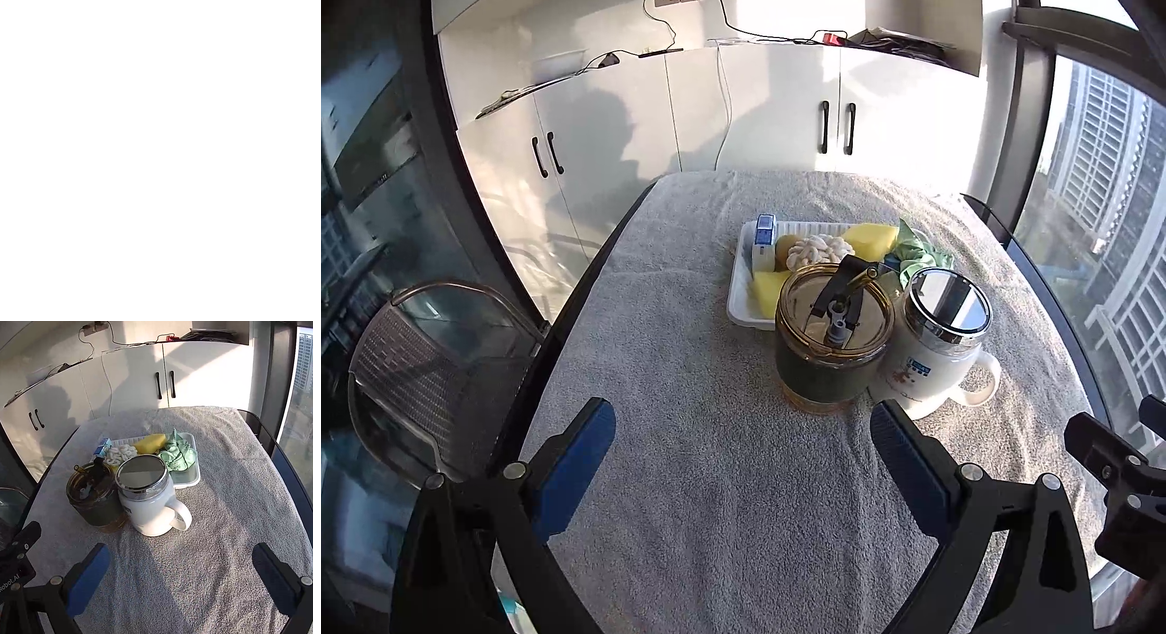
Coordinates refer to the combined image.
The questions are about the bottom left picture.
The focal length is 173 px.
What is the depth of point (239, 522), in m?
0.302
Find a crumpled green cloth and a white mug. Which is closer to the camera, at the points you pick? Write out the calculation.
Crumpled green cloth: pixel (179, 454), depth ≈ 34.9 cm
White mug: pixel (152, 505), depth ≈ 23.4 cm
Compare the depths: 23.4 < 34.9
Closer: white mug
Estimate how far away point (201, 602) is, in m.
0.221
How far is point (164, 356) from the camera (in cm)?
53.2
